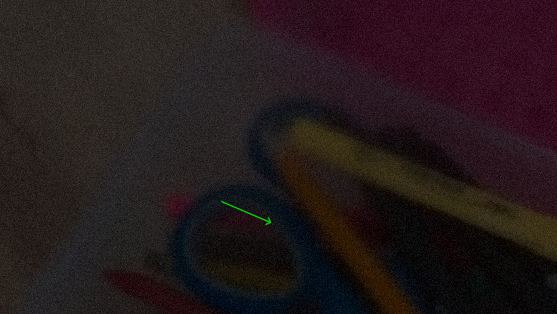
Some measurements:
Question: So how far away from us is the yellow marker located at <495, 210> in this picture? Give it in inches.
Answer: 6.8

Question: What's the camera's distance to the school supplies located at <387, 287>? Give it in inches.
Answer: 7.0

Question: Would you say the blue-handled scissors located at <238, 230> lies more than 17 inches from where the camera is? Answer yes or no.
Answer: No

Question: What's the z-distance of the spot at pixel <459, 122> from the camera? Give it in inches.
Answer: 7.3

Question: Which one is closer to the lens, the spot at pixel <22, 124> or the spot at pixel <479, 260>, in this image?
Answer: spot at pixel <479, 260>

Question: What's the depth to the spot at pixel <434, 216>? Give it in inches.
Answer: 7.2

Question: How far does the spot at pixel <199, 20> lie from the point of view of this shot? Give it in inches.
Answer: 10.8

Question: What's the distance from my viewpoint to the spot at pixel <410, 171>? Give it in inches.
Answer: 6.8

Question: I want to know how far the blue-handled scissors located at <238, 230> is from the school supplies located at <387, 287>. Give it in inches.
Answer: 2.2

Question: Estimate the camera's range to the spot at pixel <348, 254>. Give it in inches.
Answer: 7.2

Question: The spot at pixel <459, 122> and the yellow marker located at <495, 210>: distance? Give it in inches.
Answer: 1.2

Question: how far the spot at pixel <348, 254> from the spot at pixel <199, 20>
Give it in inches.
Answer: 5.3

